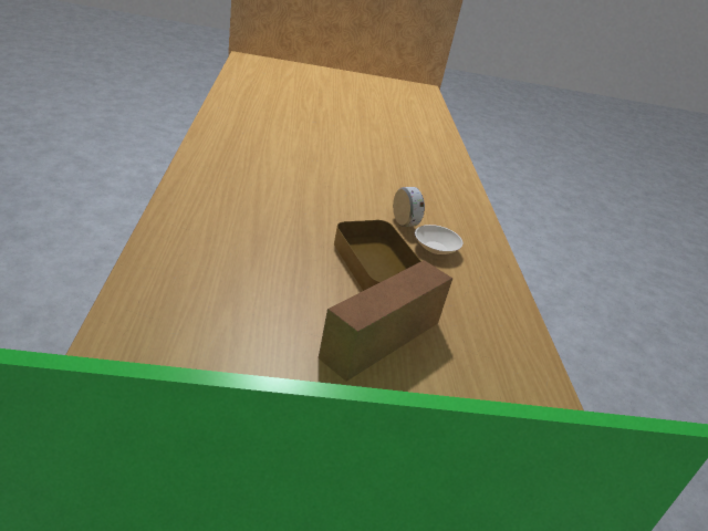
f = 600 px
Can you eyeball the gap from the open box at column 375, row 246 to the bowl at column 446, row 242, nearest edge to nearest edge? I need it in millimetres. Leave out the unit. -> 43
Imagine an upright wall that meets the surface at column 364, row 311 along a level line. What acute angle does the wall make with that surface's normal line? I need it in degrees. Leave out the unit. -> 0
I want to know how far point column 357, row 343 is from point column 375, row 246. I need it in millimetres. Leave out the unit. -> 397
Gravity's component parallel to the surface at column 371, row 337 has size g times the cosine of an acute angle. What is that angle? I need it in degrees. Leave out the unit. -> 0
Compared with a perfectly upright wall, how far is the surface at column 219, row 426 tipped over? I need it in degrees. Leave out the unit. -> 0
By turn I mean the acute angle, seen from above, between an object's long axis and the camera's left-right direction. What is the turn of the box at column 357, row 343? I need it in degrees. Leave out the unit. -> 47
